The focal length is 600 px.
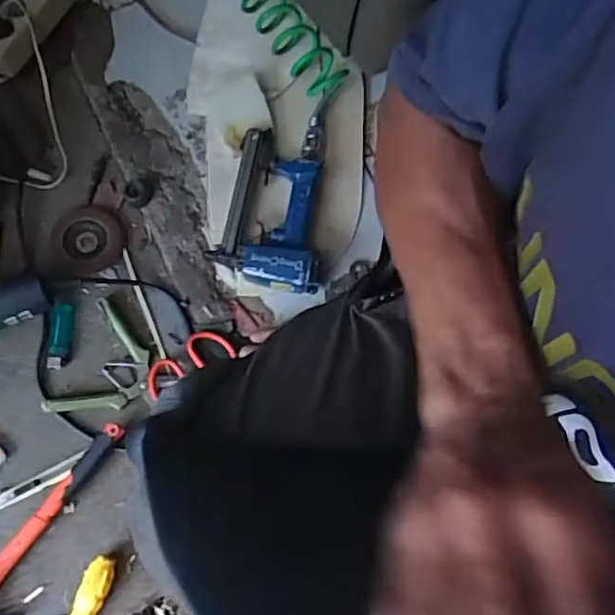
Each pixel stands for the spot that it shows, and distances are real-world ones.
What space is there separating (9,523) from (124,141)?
20.02 inches

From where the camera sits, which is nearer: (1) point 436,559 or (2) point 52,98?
(1) point 436,559

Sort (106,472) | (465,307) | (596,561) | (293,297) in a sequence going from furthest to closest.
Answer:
(293,297) → (106,472) → (465,307) → (596,561)

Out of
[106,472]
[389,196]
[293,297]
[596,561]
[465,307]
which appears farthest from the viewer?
[293,297]

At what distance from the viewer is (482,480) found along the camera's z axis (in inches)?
9.67

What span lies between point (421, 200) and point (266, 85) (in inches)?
21.22

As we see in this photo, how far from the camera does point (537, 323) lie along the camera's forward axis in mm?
321

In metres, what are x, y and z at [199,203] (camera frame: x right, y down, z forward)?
(-0.144, -0.138, 0.787)

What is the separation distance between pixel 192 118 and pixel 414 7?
309 millimetres

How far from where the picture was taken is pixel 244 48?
32.67 inches

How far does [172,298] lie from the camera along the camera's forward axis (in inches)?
29.54

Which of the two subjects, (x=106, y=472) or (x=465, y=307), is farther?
(x=106, y=472)

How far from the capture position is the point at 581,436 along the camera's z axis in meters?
0.351

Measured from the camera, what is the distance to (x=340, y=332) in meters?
0.450

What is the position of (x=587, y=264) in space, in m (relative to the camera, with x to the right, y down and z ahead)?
(0.121, -0.018, 0.277)

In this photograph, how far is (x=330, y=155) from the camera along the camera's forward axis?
82.0 centimetres

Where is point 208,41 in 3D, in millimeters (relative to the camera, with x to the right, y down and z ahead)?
(-140, -368, 828)

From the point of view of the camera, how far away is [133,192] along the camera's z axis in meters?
0.773

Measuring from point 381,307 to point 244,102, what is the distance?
1.530 feet

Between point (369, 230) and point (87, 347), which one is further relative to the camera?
point (369, 230)

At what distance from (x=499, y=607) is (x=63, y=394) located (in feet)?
2.030

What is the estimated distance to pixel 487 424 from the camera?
0.277 metres

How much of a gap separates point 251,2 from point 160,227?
0.339 meters
